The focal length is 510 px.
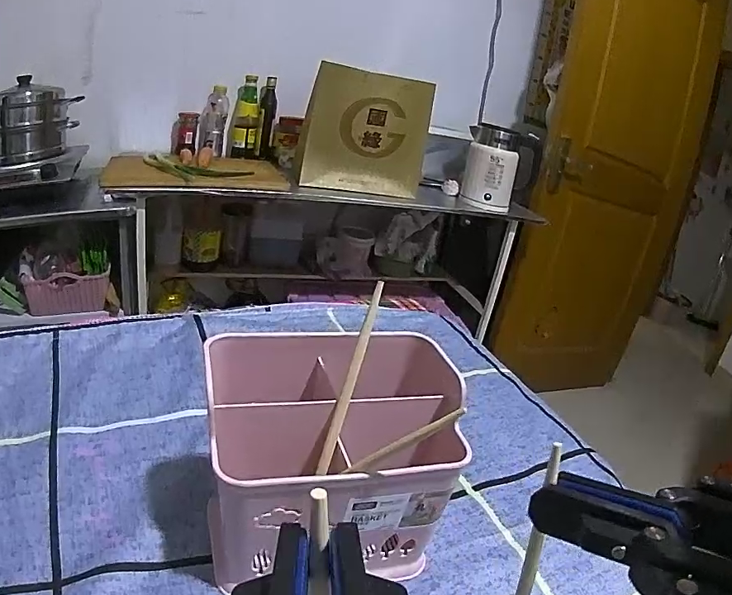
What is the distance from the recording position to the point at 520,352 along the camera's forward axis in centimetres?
175.9

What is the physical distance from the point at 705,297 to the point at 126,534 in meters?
4.397

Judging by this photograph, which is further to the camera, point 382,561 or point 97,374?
point 97,374

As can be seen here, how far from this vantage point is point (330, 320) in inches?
24.35

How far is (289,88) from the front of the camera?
1.486 metres

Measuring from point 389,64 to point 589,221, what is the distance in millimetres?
836

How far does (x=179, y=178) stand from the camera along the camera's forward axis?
108.4 centimetres

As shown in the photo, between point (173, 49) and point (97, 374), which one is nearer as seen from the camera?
point (97, 374)

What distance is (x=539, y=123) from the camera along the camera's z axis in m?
1.793

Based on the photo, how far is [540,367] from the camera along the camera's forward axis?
1.852m

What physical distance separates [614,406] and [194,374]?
6.584 feet

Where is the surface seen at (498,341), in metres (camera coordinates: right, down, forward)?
(0.452, 0.139, 1.690)

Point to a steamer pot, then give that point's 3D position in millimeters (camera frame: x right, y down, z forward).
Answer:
(25, 120), at (-781, -473, 965)

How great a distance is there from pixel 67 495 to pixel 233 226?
1.242 m

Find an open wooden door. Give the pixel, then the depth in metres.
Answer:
[618, 159], 1.565 metres

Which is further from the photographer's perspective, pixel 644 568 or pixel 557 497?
pixel 557 497

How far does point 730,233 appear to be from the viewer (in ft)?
10.965

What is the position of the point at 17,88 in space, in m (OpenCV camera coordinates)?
(-0.812, -0.569, 0.956)

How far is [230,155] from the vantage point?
1.470m

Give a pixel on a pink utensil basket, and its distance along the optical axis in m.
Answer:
[337,440], 0.283 m
